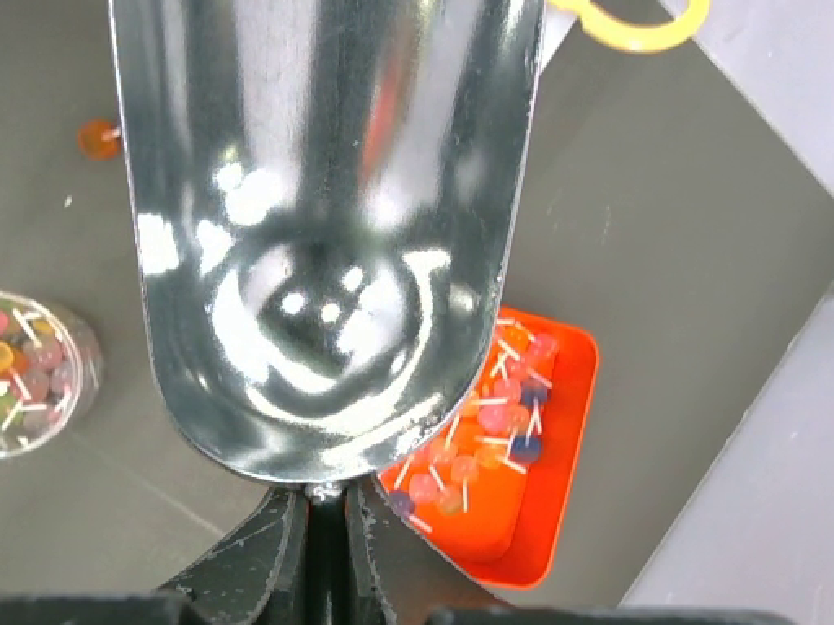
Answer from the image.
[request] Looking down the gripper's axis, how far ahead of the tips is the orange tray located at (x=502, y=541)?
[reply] ~5.7 inches
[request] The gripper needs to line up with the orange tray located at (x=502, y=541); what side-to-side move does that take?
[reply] Right by 4.8 inches
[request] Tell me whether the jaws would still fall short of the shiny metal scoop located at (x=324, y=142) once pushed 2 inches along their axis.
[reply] No
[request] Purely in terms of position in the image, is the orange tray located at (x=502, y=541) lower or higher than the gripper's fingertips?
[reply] Lower
